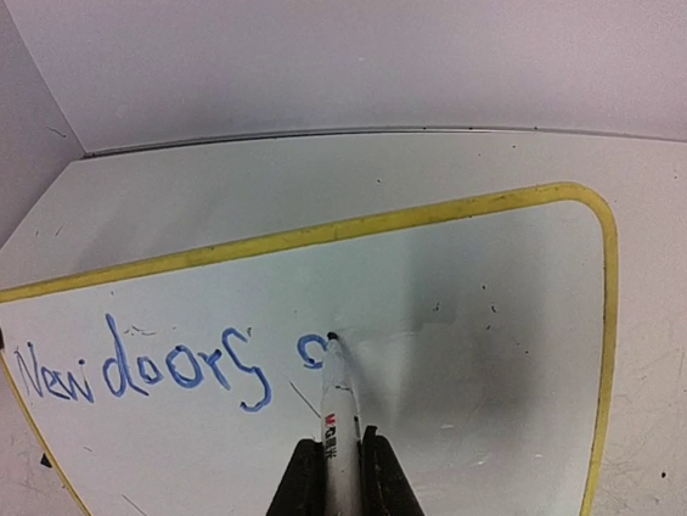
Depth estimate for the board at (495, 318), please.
13.8 cm
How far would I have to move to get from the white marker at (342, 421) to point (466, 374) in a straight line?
6.4 cm
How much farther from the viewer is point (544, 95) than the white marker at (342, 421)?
37.7 cm
